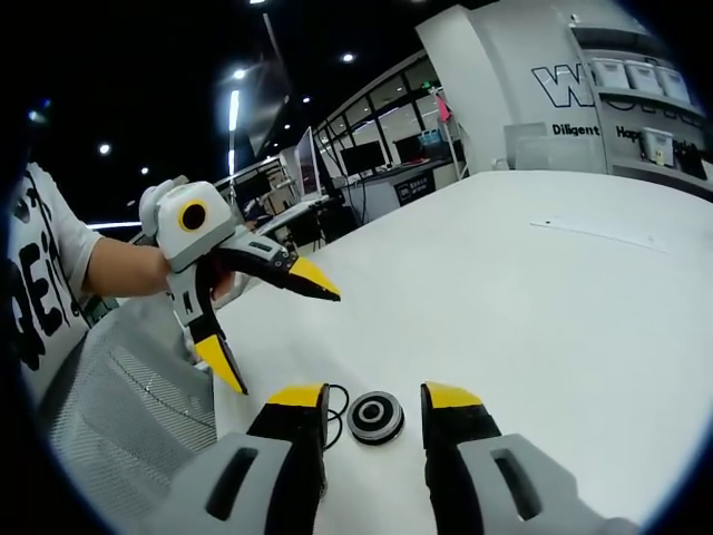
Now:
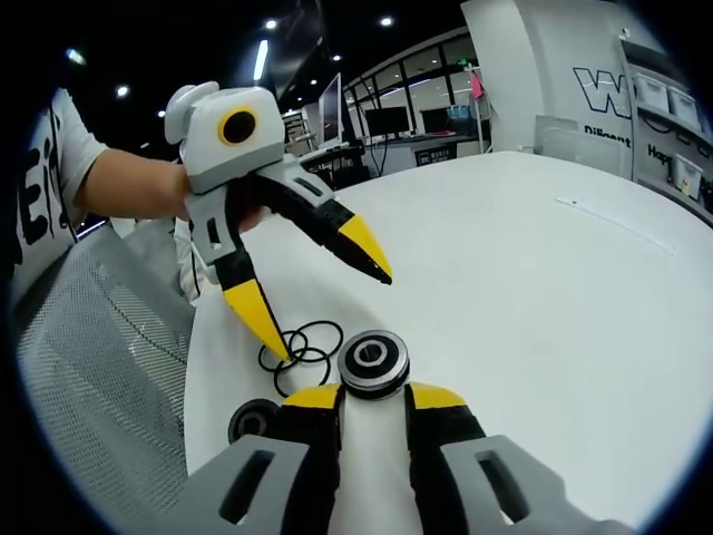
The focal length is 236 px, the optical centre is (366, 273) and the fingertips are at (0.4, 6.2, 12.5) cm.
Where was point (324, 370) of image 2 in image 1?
[338, 426]
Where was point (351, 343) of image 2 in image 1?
[356, 404]
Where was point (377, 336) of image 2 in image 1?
[375, 396]
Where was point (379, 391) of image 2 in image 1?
[382, 439]
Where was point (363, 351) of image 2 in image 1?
[366, 410]
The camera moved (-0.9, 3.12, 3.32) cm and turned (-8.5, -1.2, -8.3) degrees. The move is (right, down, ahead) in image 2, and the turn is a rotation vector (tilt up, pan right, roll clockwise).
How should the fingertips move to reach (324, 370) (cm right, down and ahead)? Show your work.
In image 1: (338, 426)
Lens distortion: too large to triangulate
Depth by eye ≈ 14.9 cm
Right of the camera ≈ -2.8 cm
Down from the camera ≈ 6.6 cm
From the fingertips = (right, down, depth) − fingertips = (-2.8, 6.6, 14.9) − (0.4, 6.2, 12.5) = (-3.2, 0.4, 2.4) cm
Between the fingers? no
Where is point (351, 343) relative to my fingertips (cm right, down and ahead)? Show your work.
In image 1: (356, 404)
Lens distortion: too large to triangulate
Depth by eye ≈ 14.0 cm
Right of the camera = (x − centre x) × depth ÷ focal length = (351 − 366) × 14.0 ÷ 236 = -0.9 cm
Down from the camera = (y − centre y) × depth ÷ focal length = (343 − 273) × 14.0 ÷ 236 = 4.2 cm
From the fingertips = (right, down, depth) − fingertips = (-0.9, 4.2, 14.0) − (0.4, 6.2, 12.5) = (-1.3, -2.0, 1.5) cm
Between the fingers? no
